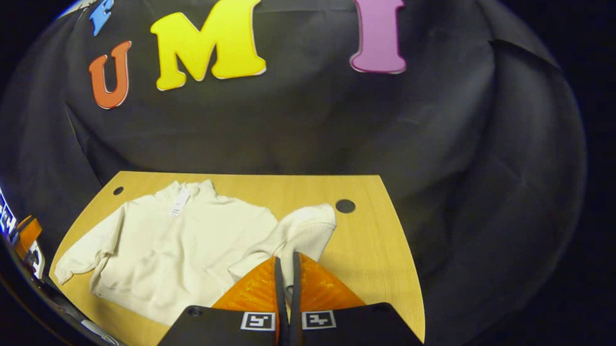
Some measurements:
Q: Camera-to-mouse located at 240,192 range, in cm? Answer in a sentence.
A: I don't see any mouse in this image.
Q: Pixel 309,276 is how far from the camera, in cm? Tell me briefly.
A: About 10.9 cm from the camera.
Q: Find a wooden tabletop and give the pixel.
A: 374,253
